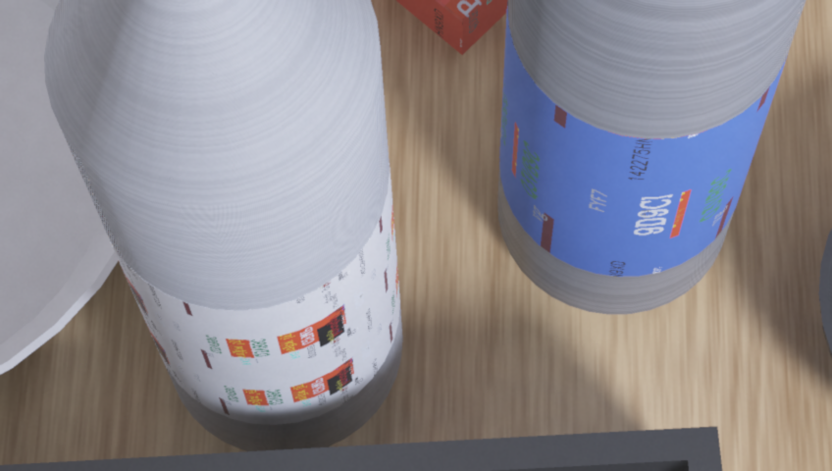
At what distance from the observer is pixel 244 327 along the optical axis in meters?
0.575

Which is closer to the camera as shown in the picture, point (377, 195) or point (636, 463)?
point (377, 195)

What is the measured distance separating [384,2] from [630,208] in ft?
0.616

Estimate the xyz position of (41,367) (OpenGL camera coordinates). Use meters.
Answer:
(-0.139, -0.049, -0.720)

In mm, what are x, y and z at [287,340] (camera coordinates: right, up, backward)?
(-39, -32, -592)

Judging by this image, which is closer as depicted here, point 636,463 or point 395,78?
point 636,463

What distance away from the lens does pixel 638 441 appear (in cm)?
62.7

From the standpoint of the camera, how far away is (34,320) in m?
0.718

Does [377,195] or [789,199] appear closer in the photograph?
[377,195]

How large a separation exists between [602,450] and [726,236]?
0.461 ft

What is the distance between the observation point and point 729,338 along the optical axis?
0.719 metres

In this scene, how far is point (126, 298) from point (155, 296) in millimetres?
158

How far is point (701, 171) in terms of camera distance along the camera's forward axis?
61.0 centimetres

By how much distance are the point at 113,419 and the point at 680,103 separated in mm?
264

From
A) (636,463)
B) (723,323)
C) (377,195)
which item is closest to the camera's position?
(377,195)

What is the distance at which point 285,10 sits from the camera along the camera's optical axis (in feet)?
1.536

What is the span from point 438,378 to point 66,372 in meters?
0.138

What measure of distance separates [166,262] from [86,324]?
0.200 metres

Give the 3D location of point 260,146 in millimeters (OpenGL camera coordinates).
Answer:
(-39, 22, -481)

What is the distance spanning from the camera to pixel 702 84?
1.802 feet

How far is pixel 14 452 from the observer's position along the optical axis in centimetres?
70.8

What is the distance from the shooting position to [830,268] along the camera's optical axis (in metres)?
0.683

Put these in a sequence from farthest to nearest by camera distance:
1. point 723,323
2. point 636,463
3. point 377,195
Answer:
point 723,323 → point 636,463 → point 377,195
